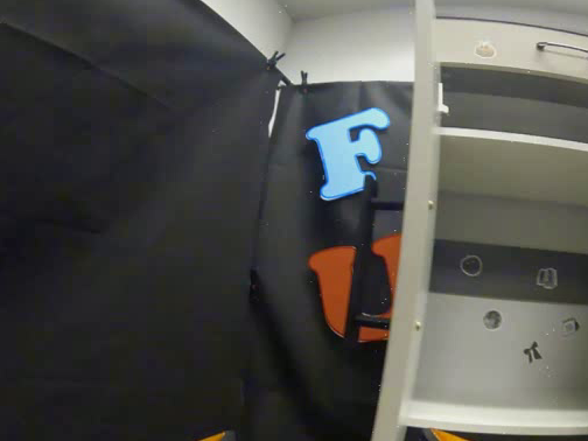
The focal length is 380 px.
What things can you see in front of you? I can see black sheeting, two big letters, a pale shelving unit with a drawer, and some small shapes on the unit.
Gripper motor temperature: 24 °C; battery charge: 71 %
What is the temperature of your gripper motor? My gripper motor is at 24 °C.
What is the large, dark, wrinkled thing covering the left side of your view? A black sheet
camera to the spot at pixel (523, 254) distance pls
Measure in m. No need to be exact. 0.62 meters.
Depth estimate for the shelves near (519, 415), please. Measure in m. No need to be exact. 0.38 meters.
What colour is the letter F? Light blue
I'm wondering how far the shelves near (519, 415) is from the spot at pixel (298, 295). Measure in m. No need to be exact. 0.80 meters.
